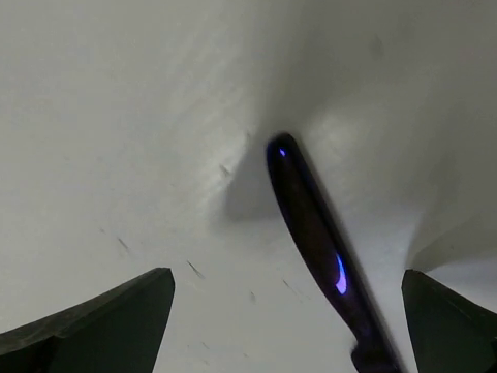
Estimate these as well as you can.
Query: If the end effector travels 0.03 m straight along where it's pointed, does it stop short of the glossy blue-black serrated metal knife? Return a boolean.
Result: false
Query: Could you tell me how far to the left or right the glossy blue-black serrated metal knife is from the fingers? Use a full sentence.
Result: Lining my fingers up with the glossy blue-black serrated metal knife takes a sideways move of 0.007 m to the right.
